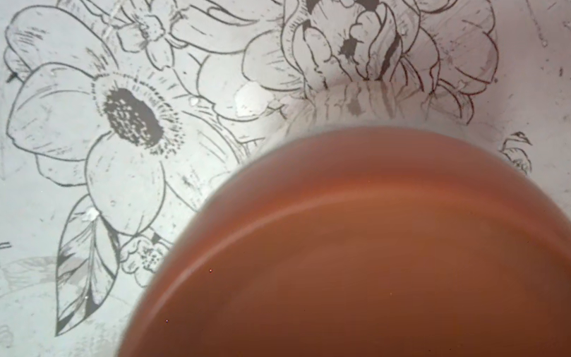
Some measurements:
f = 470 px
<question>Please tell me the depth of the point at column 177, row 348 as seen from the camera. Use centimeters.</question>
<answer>7.4</answer>
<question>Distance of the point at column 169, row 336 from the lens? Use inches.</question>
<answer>2.9</answer>
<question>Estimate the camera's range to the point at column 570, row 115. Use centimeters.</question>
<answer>15.9</answer>
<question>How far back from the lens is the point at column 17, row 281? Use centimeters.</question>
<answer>20.6</answer>
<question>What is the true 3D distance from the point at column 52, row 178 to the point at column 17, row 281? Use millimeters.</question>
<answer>39</answer>
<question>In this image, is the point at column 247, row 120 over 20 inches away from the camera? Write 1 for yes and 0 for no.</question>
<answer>0</answer>
